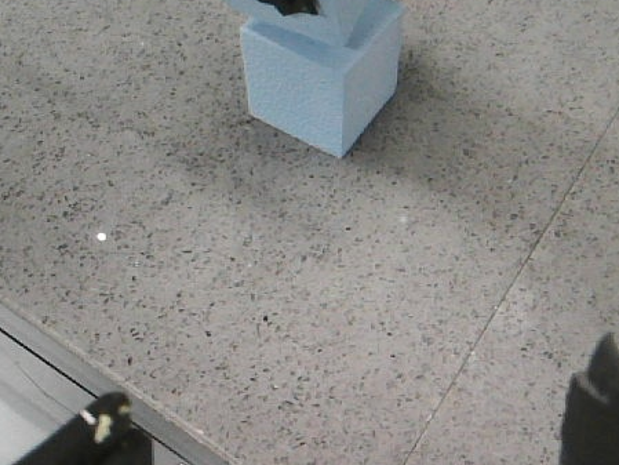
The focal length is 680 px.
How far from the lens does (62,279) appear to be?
1.054 feet

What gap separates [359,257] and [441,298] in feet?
0.145

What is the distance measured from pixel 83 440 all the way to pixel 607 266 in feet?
0.943

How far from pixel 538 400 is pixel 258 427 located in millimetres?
119

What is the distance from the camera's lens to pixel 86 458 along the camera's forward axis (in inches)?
3.63

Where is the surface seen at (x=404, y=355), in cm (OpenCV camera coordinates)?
(4.2, 5.4, 29.8)

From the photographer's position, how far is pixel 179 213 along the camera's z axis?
13.46 inches

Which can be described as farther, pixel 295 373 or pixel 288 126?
pixel 288 126

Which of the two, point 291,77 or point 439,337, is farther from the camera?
point 291,77

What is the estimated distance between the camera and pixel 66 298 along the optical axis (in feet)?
1.035

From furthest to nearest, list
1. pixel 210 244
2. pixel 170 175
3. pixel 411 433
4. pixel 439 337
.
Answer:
pixel 170 175, pixel 210 244, pixel 439 337, pixel 411 433

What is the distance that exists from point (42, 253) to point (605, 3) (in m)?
0.366

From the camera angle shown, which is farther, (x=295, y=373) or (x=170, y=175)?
(x=170, y=175)

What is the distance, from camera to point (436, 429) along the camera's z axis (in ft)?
0.917

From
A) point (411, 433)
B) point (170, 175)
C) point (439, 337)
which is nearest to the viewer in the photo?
point (411, 433)

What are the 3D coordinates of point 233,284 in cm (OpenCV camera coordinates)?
(-3.5, 2.5, 31.9)

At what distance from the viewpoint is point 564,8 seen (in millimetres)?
428

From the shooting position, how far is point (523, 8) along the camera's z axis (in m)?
0.429

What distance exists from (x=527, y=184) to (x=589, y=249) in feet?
0.153

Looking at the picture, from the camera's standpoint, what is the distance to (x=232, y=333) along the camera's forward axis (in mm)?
305

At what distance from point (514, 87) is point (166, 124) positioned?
198mm

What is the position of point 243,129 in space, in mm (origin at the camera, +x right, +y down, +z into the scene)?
(-36, -56, 373)

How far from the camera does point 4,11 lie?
16.72 inches
